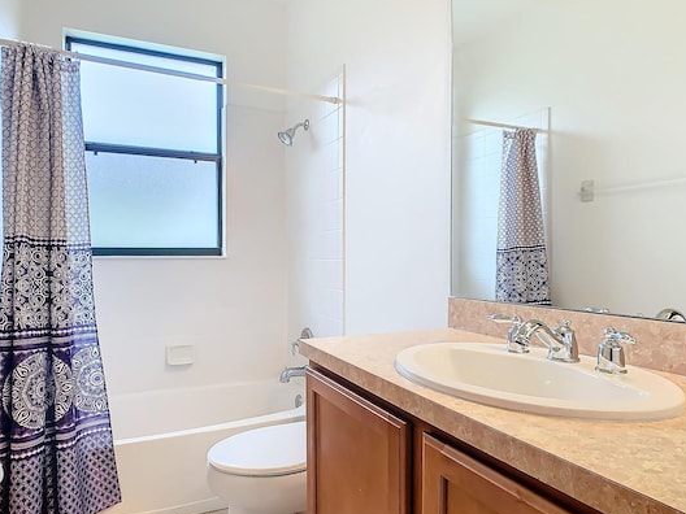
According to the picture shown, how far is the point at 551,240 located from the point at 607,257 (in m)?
0.16

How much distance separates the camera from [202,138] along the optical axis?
2.71 metres

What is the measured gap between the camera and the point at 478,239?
143 centimetres

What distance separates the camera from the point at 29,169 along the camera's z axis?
5.30 feet

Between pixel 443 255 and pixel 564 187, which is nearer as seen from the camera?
pixel 564 187

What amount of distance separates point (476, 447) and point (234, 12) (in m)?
2.80

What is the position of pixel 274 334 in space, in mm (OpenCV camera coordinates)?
(-427, 482, 2813)

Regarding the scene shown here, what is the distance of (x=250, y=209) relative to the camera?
2745 mm

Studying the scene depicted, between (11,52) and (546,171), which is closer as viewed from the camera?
(546,171)

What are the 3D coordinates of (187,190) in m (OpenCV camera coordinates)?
(-0.92, -0.39, 2.66)

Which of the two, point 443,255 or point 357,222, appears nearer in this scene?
point 443,255

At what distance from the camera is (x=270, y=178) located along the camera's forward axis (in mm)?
2803

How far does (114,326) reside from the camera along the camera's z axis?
2.40 metres

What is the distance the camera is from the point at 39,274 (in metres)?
1.60

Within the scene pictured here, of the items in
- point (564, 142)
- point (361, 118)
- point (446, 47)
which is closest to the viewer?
point (564, 142)

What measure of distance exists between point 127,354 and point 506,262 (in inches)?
80.0

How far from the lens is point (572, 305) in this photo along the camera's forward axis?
3.77ft

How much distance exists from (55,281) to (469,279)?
145cm

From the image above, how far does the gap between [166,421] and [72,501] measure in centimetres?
86

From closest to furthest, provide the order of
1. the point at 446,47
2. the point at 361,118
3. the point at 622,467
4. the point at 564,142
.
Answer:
the point at 622,467
the point at 564,142
the point at 446,47
the point at 361,118

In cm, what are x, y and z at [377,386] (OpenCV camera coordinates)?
(7, 25, 89)

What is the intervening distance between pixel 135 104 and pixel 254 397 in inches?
72.2

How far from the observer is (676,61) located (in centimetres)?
97
